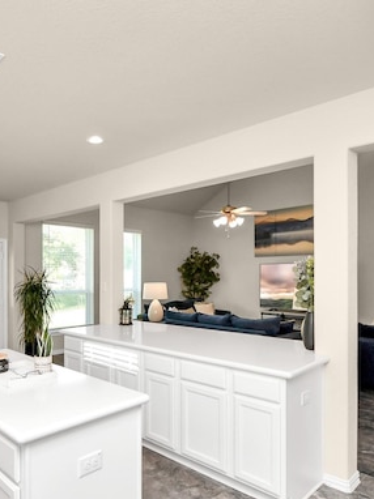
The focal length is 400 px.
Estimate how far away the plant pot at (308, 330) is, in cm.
291.6
